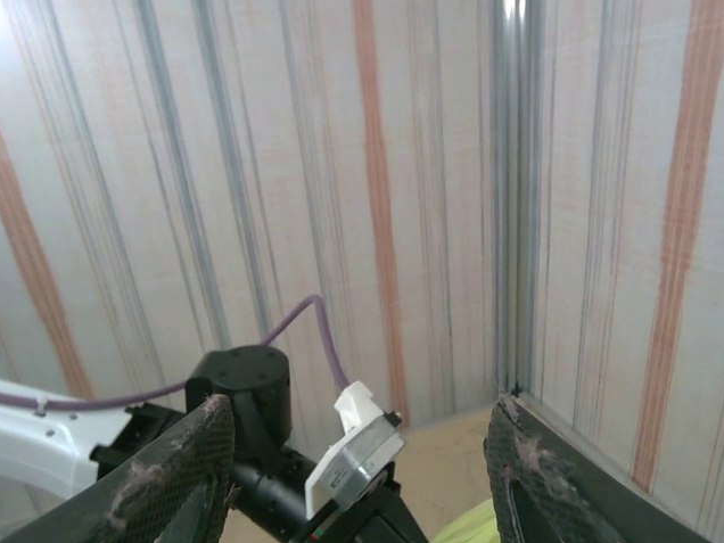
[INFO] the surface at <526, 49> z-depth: 72.9 centimeters
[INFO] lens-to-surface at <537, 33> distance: 71.1 centimeters
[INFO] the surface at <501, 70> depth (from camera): 75.0 centimeters
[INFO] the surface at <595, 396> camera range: 74.7 centimeters
